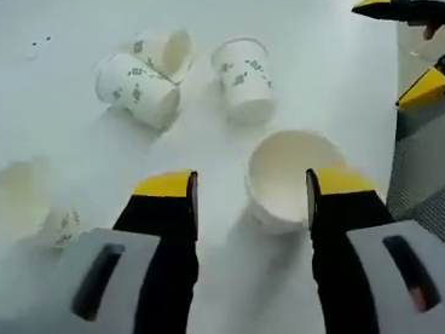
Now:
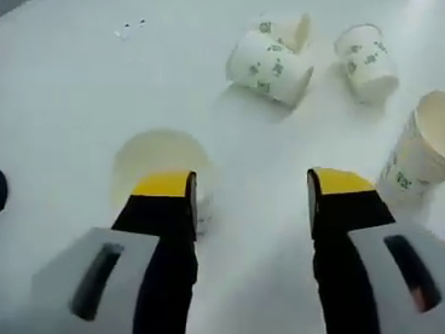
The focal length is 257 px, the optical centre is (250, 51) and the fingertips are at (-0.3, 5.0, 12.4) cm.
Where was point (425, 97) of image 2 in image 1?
[270, 136]
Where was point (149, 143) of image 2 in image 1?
[15, 174]
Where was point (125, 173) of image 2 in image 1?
out of view
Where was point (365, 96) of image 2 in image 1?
[238, 117]
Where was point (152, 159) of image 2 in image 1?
[21, 189]
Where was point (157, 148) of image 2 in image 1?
[23, 179]
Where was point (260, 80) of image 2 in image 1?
[124, 105]
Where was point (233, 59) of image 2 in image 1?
[99, 85]
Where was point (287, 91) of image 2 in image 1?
[152, 114]
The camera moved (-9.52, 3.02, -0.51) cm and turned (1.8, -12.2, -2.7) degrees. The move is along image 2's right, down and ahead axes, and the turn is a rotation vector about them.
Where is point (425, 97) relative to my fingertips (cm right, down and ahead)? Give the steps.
Match in image 1: (270, 136)
Lens distortion: too large to triangulate
Estimated depth ≈ 17.5 cm
Right of the camera ≈ 14.5 cm
Down from the camera ≈ 3.8 cm
Offset = (right, down, depth) − fingertips = (14.5, 3.8, 17.5) − (-0.3, 5.0, 12.4) = (14.8, -1.2, 5.1) cm
Would closing now pinch that exact spot? no
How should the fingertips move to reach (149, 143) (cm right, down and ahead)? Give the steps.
Match in image 1: (15, 174)
Lens distortion: too large to triangulate
Estimated depth ≈ 16.2 cm
Right of the camera ≈ -7.1 cm
Down from the camera ≈ 6.4 cm
Offset = (right, down, depth) − fingertips = (-7.1, 6.4, 16.2) − (-0.3, 5.0, 12.4) = (-6.8, 1.4, 3.8) cm
Would closing now pinch that exact spot? no
